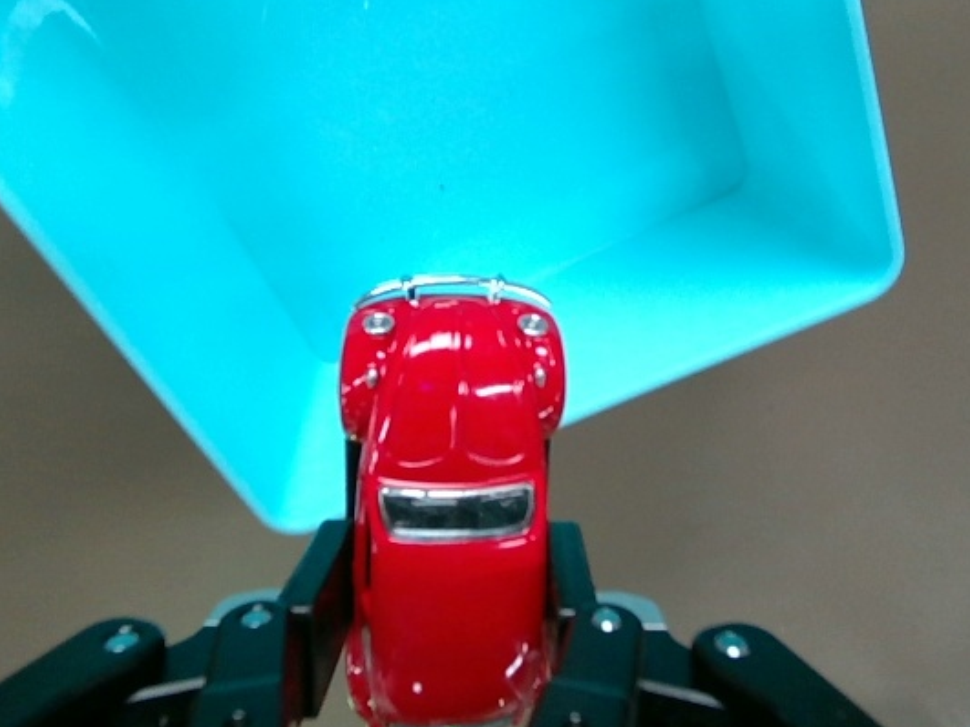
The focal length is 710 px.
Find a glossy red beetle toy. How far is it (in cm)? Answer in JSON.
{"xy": [452, 360], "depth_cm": 14.2}
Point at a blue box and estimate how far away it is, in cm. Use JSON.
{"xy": [253, 92], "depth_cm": 28.0}
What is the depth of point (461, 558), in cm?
13.0
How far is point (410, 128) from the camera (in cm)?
29.6
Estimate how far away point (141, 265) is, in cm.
23.9
